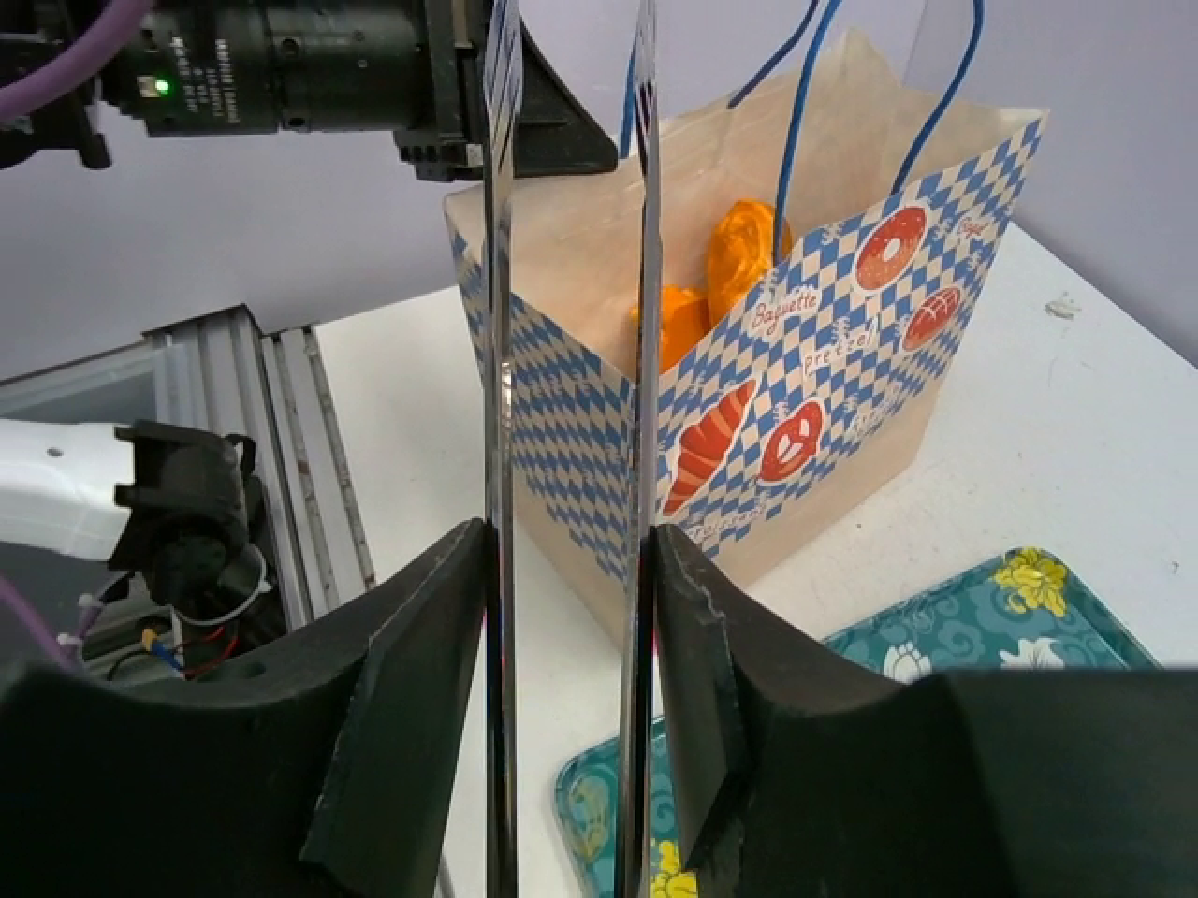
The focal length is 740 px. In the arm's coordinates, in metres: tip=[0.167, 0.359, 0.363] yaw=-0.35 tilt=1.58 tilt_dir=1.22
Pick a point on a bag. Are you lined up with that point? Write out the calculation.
Bag: pixel (796, 421)
Spot straight below the gripper: (608, 874)
Error right in the image ~ 0.102 m
Error up in the image ~ 0.176 m
Image right, in the arm's axes = (cos(yaw), sin(yaw)) = (cos(-0.35), sin(-0.35)) = (0.939, -0.343)
Image up, in the arm's axes = (-sin(yaw), cos(yaw)) = (0.343, 0.939)
Move = error right * image right + error up * image up = 0.102 * (0.939, -0.343) + 0.176 * (0.343, 0.939) = (0.156, 0.130) m
Target = tip + move = (0.167, 0.359) + (0.156, 0.130) = (0.323, 0.489) m
Length of the move = sqrt(0.156**2 + 0.130**2) = 0.203 m
Lined up (within 0.02 m)? 0.203 >= 0.02, so no
